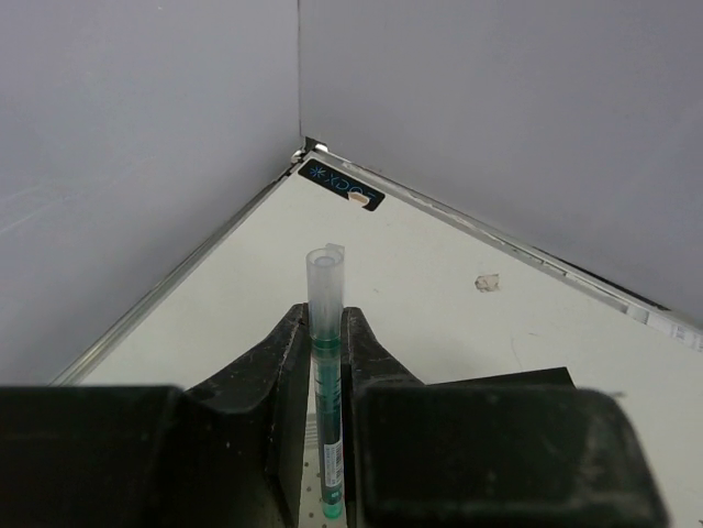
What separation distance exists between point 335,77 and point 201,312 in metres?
0.30

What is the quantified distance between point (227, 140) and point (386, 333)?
265mm

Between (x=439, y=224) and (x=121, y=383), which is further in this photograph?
(x=439, y=224)

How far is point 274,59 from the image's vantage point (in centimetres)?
46.5

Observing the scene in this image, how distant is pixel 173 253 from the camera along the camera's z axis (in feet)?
1.56

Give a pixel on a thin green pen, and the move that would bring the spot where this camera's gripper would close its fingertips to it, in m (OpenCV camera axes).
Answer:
(327, 380), offset (0.000, 0.024, 0.008)

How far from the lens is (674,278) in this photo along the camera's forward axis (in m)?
0.45

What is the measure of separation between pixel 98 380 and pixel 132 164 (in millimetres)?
192

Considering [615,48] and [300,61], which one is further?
[300,61]

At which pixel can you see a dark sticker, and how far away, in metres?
[343, 185], 0.533 metres

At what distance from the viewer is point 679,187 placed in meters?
0.39

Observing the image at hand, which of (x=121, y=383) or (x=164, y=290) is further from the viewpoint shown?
(x=164, y=290)

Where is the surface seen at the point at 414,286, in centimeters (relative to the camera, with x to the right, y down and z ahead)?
(7.6, 2.0, 45.8)

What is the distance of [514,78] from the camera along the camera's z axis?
0.40 metres

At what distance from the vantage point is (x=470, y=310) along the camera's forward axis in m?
0.45

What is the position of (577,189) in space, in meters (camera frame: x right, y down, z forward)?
(0.241, -0.080, 0.440)

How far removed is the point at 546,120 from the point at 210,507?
44.4cm

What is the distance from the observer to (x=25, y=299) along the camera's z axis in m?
0.34

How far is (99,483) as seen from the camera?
1.35 inches
